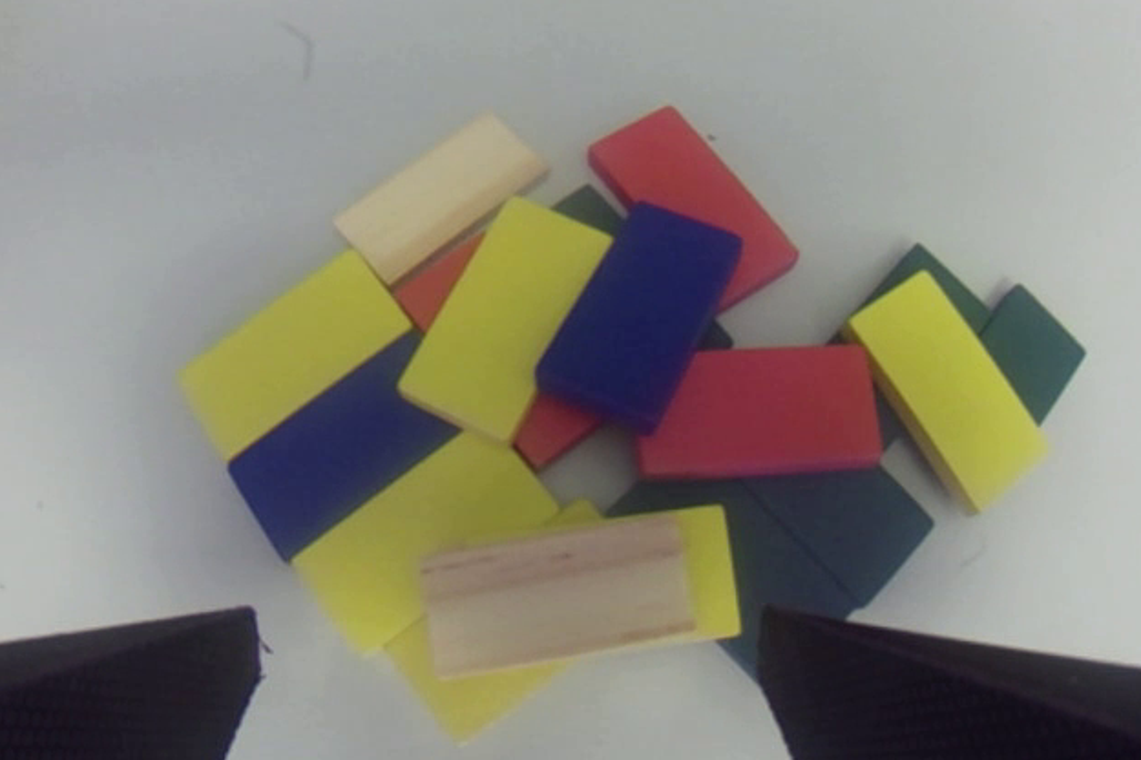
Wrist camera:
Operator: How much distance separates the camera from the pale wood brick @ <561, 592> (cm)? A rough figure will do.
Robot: ~12cm.
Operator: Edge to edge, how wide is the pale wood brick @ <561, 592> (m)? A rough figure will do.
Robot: ~0.02m.
